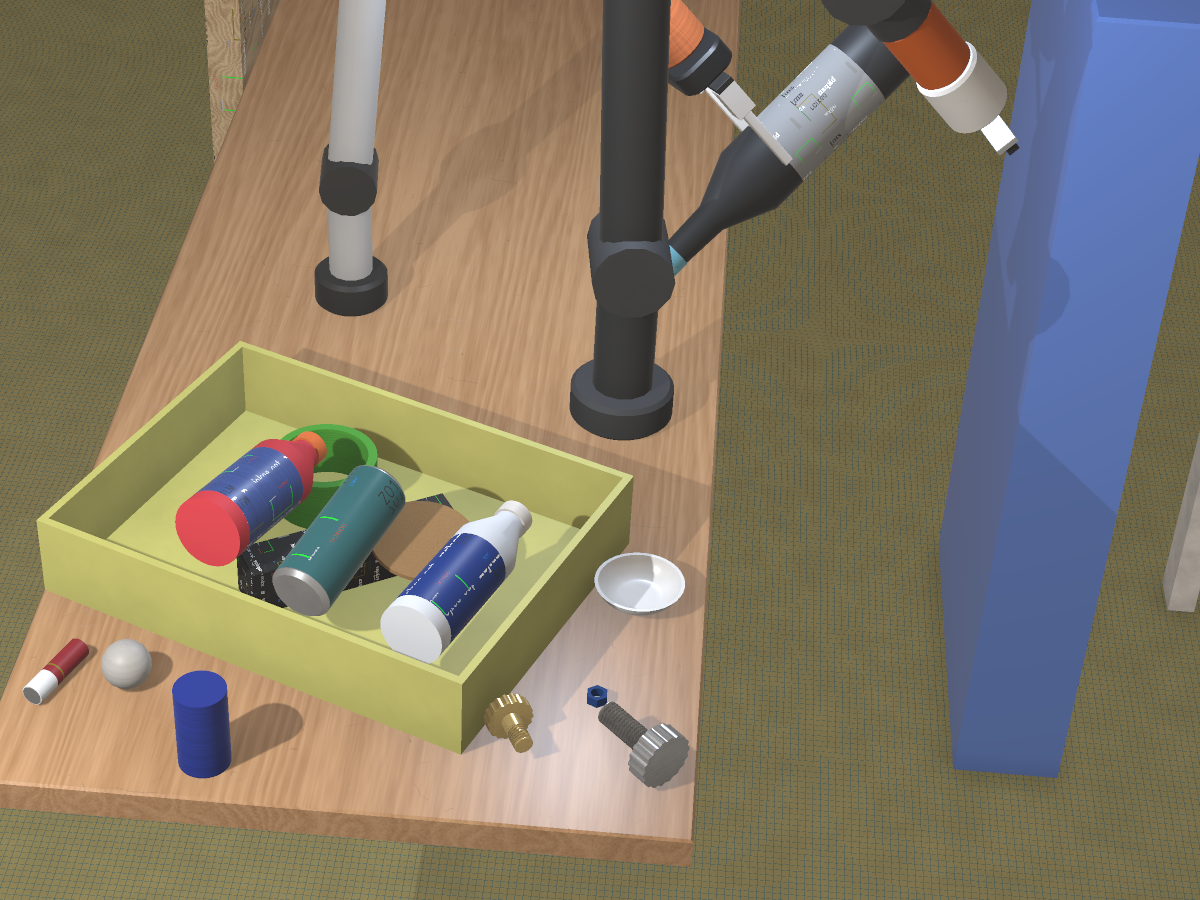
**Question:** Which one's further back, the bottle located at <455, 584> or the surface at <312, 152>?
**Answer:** the surface at <312, 152>

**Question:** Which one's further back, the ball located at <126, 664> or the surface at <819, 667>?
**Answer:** the surface at <819, 667>

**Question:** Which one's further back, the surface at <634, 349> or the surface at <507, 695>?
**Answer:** the surface at <634, 349>

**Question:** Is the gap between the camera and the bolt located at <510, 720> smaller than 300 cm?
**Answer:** yes

